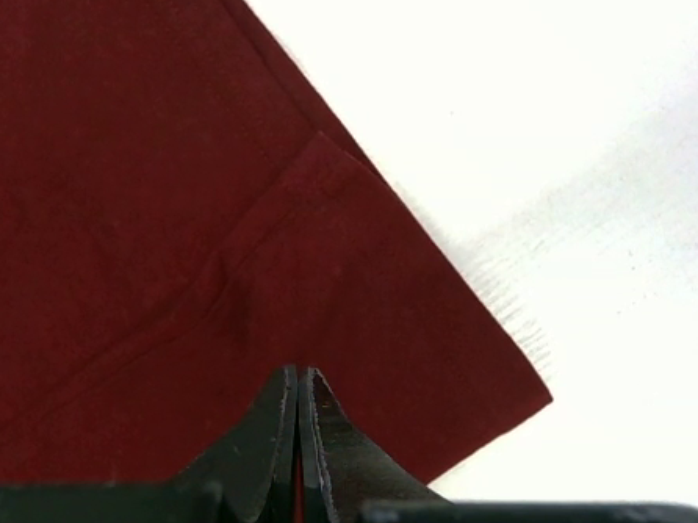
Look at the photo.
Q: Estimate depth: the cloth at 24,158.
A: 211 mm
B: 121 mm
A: A
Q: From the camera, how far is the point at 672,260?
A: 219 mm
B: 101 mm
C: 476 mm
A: A
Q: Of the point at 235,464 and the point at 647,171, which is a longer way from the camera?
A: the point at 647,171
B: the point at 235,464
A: A
